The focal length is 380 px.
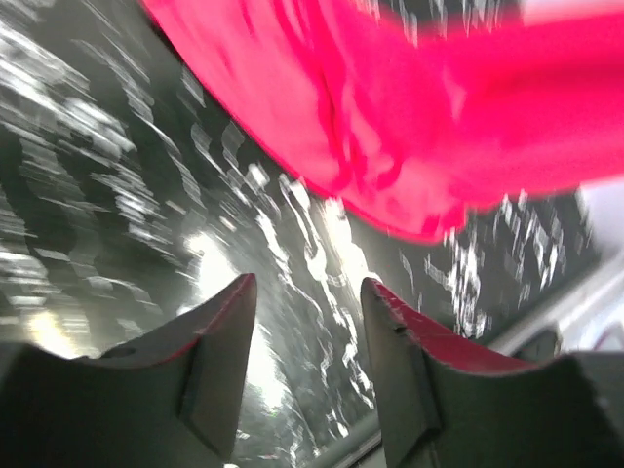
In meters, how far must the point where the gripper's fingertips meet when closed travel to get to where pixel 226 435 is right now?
0.062

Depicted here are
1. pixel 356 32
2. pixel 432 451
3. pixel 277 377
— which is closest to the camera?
pixel 432 451

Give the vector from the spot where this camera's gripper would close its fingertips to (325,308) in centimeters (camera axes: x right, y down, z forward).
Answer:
(1.4, 5.5, 24.8)

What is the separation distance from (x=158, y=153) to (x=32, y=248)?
0.405ft

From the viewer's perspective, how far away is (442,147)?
1.115 ft

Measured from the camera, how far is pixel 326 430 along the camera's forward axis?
39.8 cm

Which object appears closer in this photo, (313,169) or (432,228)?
(313,169)

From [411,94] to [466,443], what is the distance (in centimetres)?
32.6

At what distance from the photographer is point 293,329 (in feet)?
1.258

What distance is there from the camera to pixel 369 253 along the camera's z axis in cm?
41.9

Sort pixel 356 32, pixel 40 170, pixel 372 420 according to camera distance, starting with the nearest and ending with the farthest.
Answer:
pixel 40 170
pixel 356 32
pixel 372 420

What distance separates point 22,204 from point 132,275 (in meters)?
0.097

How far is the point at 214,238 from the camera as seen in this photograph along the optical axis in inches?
13.85

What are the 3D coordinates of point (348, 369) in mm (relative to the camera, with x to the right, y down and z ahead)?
(38, 142, 409)

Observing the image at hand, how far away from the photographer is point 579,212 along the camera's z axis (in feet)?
1.866

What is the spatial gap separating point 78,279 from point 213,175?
0.466 feet

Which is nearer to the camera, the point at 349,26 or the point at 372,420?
the point at 349,26

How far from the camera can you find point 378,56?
343mm

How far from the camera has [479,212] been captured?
486 mm

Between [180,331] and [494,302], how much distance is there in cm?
49.3

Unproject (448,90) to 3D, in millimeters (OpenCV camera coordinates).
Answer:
(112, -122, 313)

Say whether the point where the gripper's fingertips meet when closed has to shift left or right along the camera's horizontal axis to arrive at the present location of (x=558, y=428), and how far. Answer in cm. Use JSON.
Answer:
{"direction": "right", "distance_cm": 2.6}

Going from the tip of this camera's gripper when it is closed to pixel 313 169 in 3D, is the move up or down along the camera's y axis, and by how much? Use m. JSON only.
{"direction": "up", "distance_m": 0.089}

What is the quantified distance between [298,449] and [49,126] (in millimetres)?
373

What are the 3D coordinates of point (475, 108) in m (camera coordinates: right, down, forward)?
(0.132, -0.105, 0.308)

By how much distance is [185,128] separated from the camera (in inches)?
13.45

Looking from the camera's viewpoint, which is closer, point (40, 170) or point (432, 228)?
point (40, 170)
